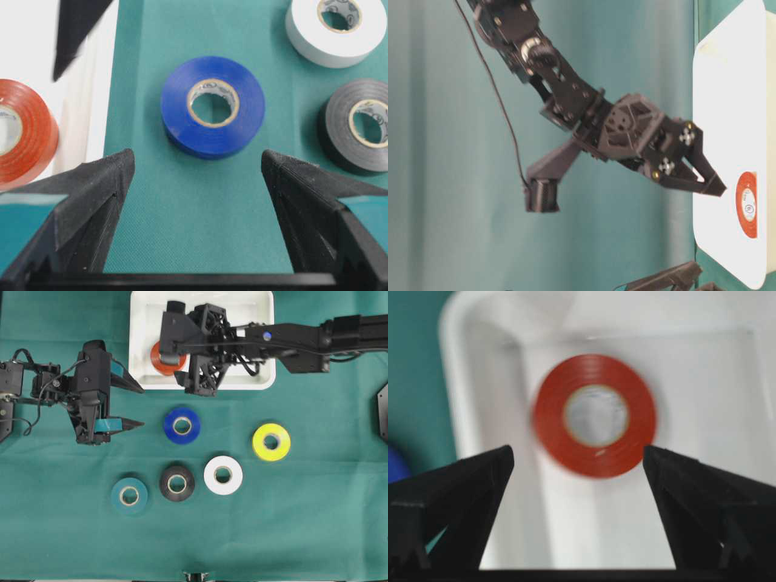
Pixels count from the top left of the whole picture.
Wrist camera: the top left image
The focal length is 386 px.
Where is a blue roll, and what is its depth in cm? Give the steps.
Pixel: (211, 142)
Edges: (160, 108), (264, 108)
Size in pixels = 264 - 160 = 104 px
True size ≈ 7.3 cm
Distance = focal length · true size / size in pixels = 386 · 7.3 / 104 = 27.1 cm
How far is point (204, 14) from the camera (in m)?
0.312
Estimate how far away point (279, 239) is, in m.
0.262
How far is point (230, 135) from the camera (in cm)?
26.4
